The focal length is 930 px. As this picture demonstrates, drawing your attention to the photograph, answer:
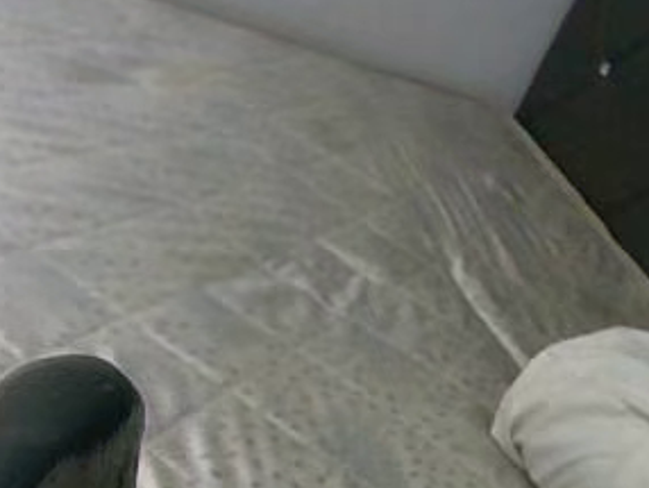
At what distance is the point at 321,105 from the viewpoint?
1192 millimetres

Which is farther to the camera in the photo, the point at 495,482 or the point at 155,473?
the point at 495,482

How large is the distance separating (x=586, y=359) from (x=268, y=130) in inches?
19.45

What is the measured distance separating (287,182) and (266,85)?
23.9 centimetres

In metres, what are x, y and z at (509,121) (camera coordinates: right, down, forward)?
(0.288, -0.187, 1.440)

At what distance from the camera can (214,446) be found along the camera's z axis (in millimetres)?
597

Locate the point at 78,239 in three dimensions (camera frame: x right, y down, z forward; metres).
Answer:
(-0.191, -0.002, 0.738)

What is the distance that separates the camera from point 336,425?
0.67m

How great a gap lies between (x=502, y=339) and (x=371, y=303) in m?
0.14

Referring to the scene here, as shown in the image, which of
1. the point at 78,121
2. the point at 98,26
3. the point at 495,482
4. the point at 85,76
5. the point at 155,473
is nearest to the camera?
the point at 155,473

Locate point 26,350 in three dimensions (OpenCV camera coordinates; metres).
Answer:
(-0.192, 0.070, 0.605)

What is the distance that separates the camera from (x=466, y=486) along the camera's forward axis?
666mm

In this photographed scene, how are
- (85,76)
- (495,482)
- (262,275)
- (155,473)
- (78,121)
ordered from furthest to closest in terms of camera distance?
(85,76) → (78,121) → (262,275) → (495,482) → (155,473)

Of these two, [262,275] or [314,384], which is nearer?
[314,384]

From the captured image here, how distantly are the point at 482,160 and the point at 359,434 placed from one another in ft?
2.21

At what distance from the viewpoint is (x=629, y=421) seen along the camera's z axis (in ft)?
2.09

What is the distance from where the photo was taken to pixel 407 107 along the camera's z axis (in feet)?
4.31

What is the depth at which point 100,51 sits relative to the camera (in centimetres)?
105.8

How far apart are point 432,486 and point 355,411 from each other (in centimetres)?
8.3

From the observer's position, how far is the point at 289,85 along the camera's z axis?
1.20 metres

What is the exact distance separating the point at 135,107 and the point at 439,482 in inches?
20.58

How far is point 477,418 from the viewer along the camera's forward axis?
749 mm
